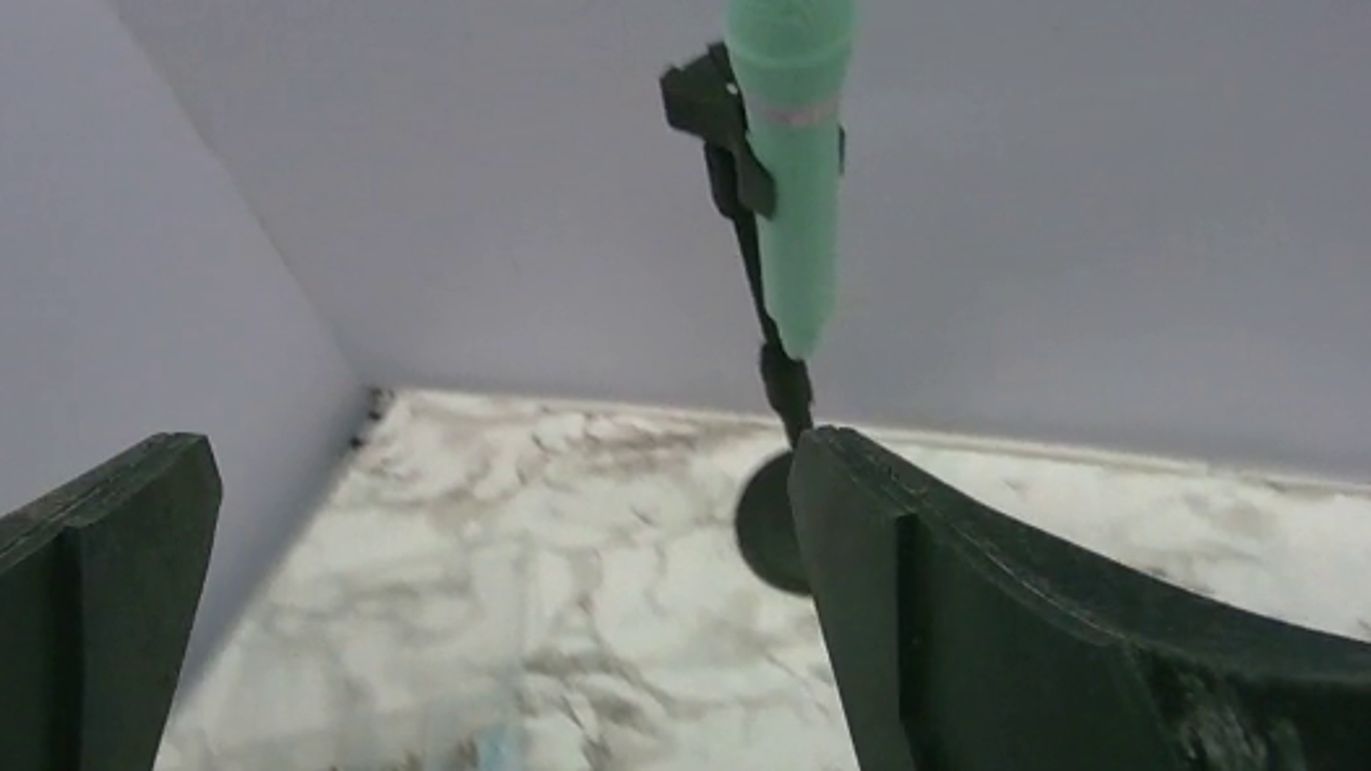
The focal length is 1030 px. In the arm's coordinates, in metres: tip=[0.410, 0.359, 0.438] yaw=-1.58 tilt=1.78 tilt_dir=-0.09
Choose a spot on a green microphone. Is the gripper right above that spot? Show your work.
Green microphone: at (791, 136)
Going straight down, the gripper lands: below the image
Offset right in the image ≈ 0.071 m
Offset up in the image ≈ 0.236 m
Image right, in the arm's axes = (cos(yaw), sin(yaw)) = (cos(-1.58), sin(-1.58)) = (-0.009, -1.000)
Image up, in the arm's axes = (-sin(yaw), cos(yaw)) = (1.000, -0.009)
Move = offset right × image right + offset up × image up = 0.071 × (-0.009, -1.000) + 0.236 × (1.000, -0.009) = (0.235, -0.073) m
Goal = tip + move = (0.410, 0.359) + (0.235, -0.073) = (0.645, 0.286) m
Length of the move = √(0.235² + (-0.073)²) = 0.246 m
Lined up (within 0.02 m)? 0.246 ≥ 0.02, so no
